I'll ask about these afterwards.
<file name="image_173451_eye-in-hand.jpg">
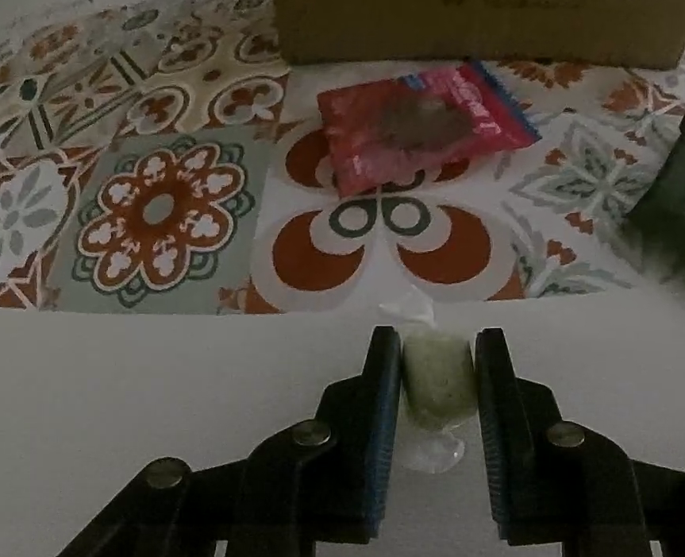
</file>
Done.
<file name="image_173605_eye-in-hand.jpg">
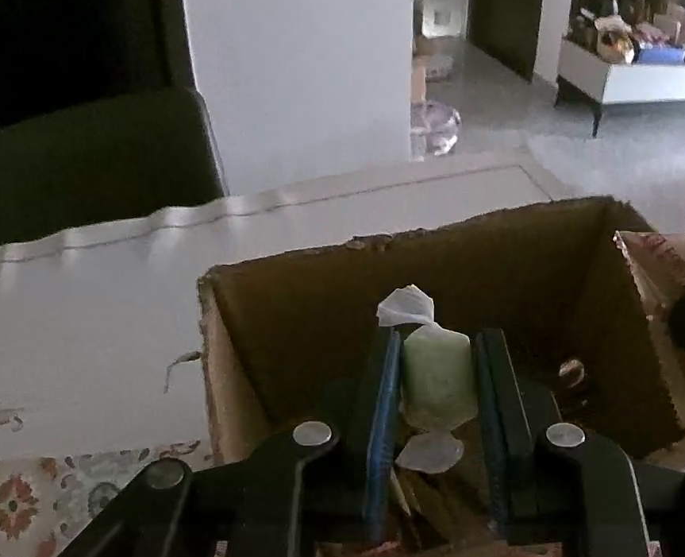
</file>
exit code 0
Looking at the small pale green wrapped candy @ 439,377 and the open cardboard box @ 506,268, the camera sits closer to the small pale green wrapped candy.
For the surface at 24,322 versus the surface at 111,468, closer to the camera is the surface at 111,468.
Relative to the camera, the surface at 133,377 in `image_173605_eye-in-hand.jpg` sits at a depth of 37.2 centimeters.
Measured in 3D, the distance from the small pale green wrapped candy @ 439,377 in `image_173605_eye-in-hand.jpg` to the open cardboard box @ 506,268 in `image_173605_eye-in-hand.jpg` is 16.6 centimeters.
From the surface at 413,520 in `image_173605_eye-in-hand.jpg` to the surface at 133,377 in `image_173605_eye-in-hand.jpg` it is 24.4 centimeters.
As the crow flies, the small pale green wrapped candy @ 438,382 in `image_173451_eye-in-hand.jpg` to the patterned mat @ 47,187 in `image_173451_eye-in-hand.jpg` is 20.7 centimeters.
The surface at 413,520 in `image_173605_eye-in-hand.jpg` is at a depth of 26.2 centimeters.
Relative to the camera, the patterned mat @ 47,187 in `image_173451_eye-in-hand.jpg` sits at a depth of 20.8 centimeters.
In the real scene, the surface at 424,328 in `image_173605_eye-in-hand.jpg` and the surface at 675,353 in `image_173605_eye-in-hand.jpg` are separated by 7.7 centimeters, point to point.
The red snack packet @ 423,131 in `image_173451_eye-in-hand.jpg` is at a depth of 17.7 centimeters.
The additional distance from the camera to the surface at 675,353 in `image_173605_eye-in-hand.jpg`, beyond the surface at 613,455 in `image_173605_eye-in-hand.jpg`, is 5.4 centimeters.
